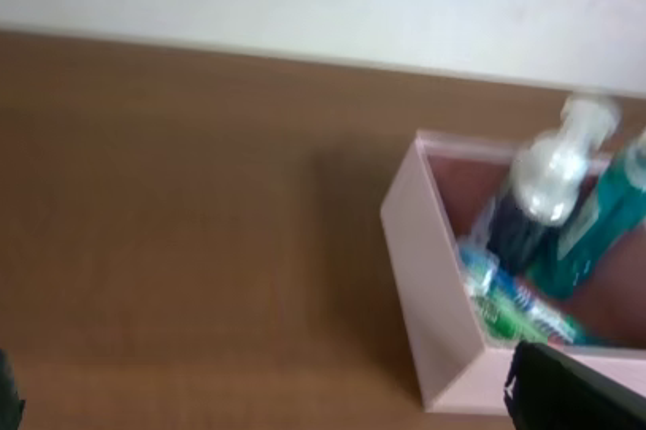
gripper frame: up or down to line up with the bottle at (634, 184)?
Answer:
down
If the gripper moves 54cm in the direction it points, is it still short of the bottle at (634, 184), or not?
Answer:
no
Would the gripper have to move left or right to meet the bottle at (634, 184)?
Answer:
right
